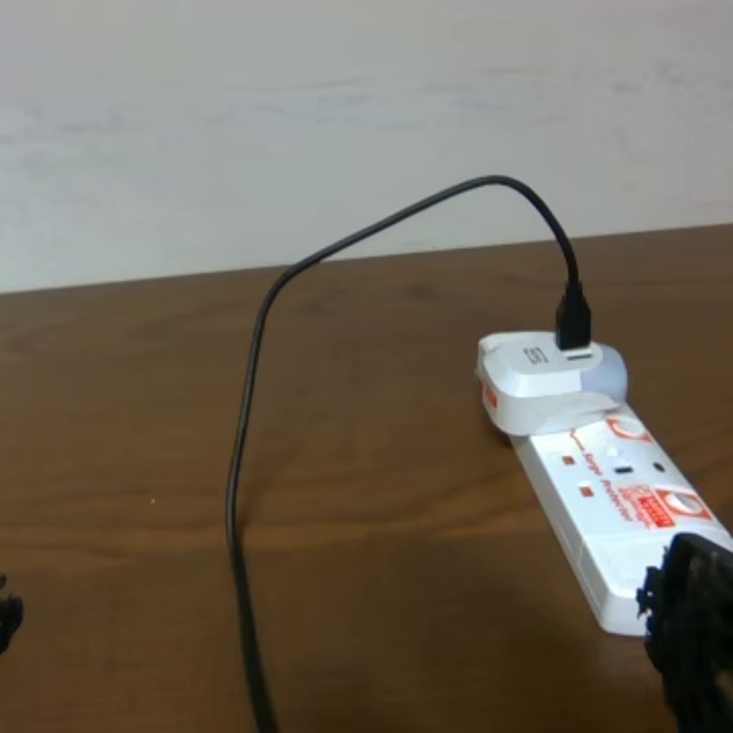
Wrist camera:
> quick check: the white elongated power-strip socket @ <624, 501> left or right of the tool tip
Right.
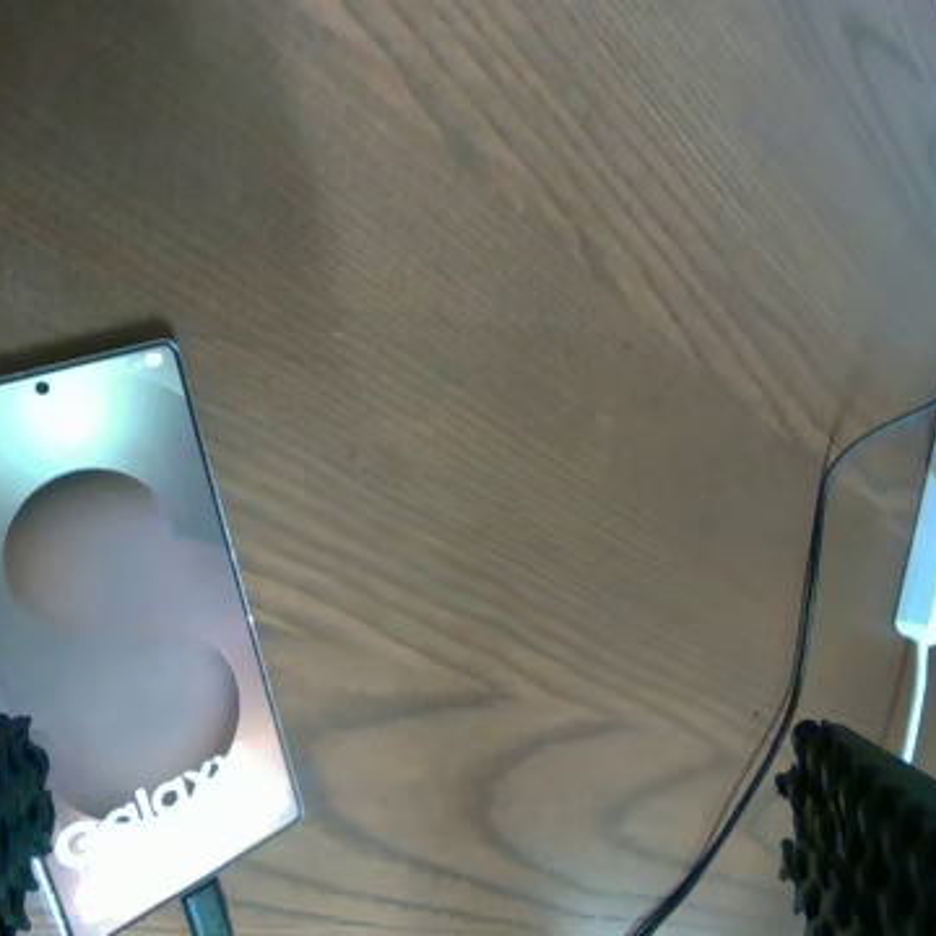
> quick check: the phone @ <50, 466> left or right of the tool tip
Left.
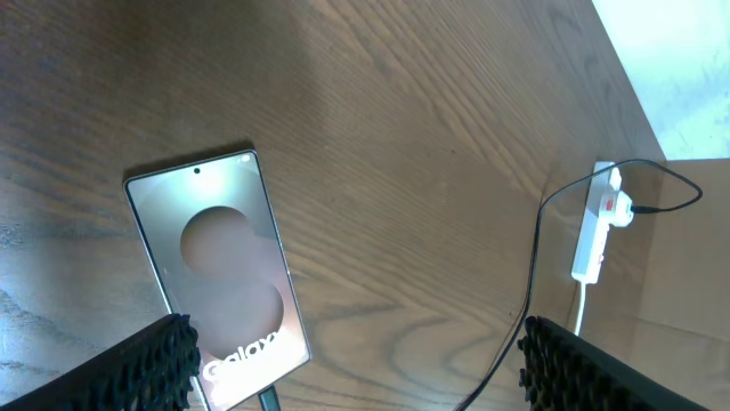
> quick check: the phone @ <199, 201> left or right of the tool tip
Left.
